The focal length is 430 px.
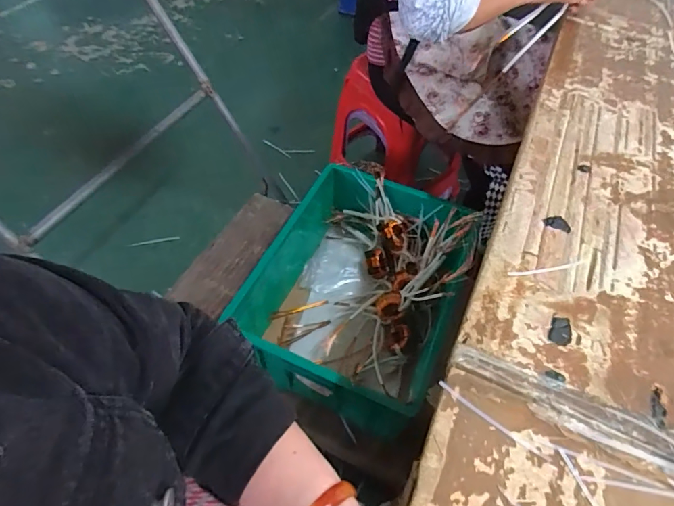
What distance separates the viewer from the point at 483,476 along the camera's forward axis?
37.8 centimetres

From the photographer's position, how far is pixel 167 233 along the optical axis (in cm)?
148.0

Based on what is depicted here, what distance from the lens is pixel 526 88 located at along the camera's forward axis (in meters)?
1.119

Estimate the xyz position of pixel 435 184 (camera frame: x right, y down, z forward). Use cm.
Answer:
(32.9, -22.9, 142.9)

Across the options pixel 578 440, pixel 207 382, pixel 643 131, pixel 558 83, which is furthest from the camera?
pixel 558 83

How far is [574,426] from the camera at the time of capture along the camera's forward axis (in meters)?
0.401

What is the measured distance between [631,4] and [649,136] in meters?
0.467

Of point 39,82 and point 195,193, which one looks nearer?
point 195,193

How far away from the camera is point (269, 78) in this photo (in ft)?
7.063

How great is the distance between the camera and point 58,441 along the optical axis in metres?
0.187

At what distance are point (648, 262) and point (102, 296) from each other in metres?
0.584

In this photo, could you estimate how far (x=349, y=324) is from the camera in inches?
41.29

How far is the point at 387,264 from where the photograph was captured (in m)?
1.161

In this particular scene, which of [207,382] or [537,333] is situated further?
[537,333]

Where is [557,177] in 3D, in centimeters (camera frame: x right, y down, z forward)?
(31.2, -10.7, 60.8)

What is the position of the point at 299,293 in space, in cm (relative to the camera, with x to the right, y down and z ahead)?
(-10.2, 10.8, 115.0)

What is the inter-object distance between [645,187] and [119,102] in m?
2.298

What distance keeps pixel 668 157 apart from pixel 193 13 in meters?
2.509

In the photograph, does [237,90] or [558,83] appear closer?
[558,83]

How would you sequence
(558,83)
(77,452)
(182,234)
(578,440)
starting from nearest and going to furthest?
(77,452), (578,440), (558,83), (182,234)

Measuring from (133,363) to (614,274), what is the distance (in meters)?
0.515

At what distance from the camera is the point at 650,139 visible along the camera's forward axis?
663 mm

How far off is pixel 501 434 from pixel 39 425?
366 millimetres
